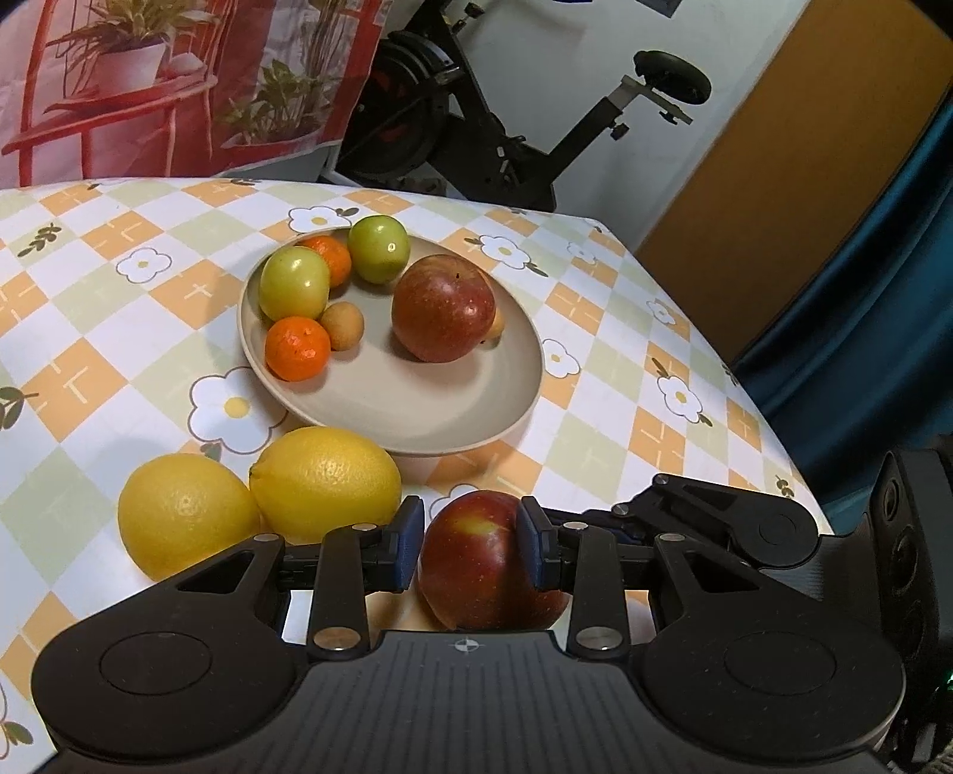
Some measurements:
Prompt: I'm trying to figure out if the exercise bike located at [402, 127] or the dark red apple located at [445, 305] is closer to the camera. Which? Tell me briefly.
Response: It's the dark red apple.

Prompt: Give me the width of the dark red apple located at [445, 305], please. Tell me briefly.
Response: Looks like 6.7cm.

Prompt: Estimate the distance that separates the exercise bike located at [402, 127] and the beige plate located at [422, 409]. Tell me briefly.
Response: Roughly 119.2cm in a straight line.

Prompt: Report the depth value at the beige plate located at [422, 409]. Tell me briefly.
Response: Depth: 26.1cm.

